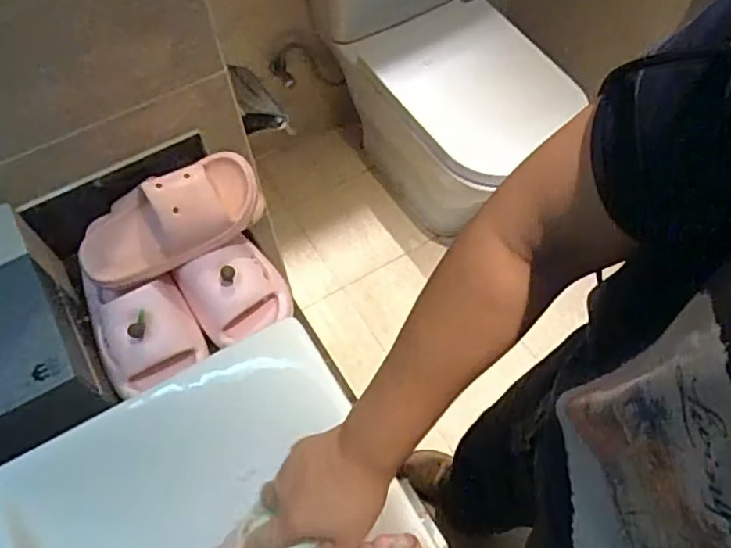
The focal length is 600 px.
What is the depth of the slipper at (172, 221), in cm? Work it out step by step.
Edge pixels: (80, 265), (258, 177)
Physical size across the line of sight ~ 22.7 cm
Size in pixels = sqrt((258 - 80)**2 + (265 - 177)**2) = 199 px
Depth = focal length * physical size / size in pixels = 600 * 22.7 / 199 = 68.4 cm
